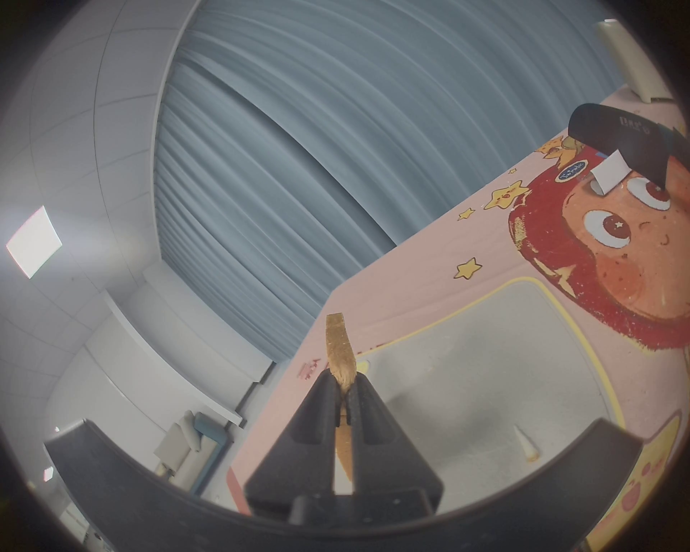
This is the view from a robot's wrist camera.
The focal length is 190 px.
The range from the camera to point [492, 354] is 4.4 in.
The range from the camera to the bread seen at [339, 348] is 3.7 in.
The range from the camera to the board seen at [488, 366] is 4.3 in.
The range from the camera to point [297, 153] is 33.4 in.
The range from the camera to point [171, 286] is 96.3 in.
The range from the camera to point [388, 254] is 18.9 in.
